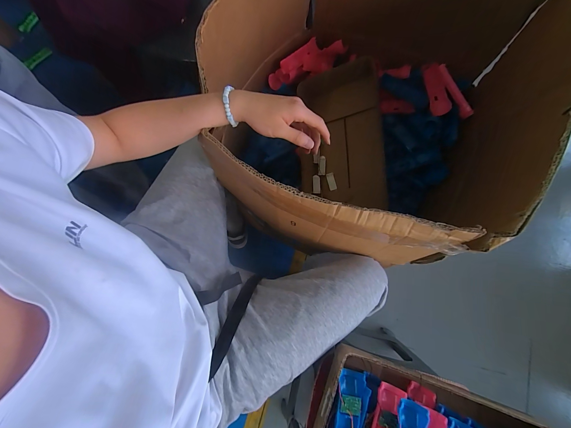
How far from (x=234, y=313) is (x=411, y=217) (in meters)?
0.337

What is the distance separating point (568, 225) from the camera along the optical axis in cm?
113.9

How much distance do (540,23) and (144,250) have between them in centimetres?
84.9

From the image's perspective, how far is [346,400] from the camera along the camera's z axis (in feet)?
1.470

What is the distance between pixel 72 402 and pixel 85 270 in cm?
10.2

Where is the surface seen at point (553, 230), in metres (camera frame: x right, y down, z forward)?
(1.257, 0.077, 1.172)

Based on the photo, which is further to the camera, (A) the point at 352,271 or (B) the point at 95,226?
(A) the point at 352,271

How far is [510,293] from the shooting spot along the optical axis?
128.6 cm

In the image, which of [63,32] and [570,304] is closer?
[63,32]

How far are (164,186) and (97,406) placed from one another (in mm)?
433

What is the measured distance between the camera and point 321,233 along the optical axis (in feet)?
1.505

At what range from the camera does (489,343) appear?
3.636ft

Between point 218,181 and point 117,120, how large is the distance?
255mm

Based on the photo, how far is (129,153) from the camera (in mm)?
398

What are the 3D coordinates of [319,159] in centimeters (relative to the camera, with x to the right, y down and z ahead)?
(10.4, -16.4, 75.2)

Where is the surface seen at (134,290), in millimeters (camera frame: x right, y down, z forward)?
(-179, 91, 296)

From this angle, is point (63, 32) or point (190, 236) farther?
point (63, 32)

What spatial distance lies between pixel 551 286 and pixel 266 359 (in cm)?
149.5

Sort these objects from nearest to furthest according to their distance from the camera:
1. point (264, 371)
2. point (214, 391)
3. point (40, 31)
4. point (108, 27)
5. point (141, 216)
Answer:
point (214, 391) → point (264, 371) → point (141, 216) → point (108, 27) → point (40, 31)

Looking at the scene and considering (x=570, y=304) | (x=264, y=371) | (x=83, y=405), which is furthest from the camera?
(x=570, y=304)

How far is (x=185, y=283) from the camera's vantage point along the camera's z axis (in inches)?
15.24

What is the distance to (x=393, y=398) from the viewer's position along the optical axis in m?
0.473

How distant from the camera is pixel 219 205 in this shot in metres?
0.582
